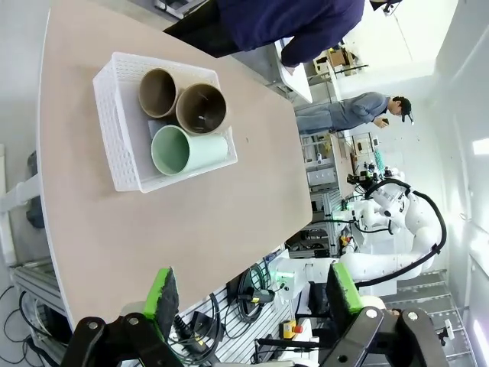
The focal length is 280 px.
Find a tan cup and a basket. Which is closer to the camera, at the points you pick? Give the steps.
Tan cup: pixel (201, 103), depth ≈ 49.1 cm
Basket: pixel (126, 135), depth ≈ 41.4 cm
Comparison: 41.4 < 49.1
Closer to the camera: basket
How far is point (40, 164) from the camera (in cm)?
32.1
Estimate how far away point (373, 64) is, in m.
3.76
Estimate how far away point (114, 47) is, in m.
0.49
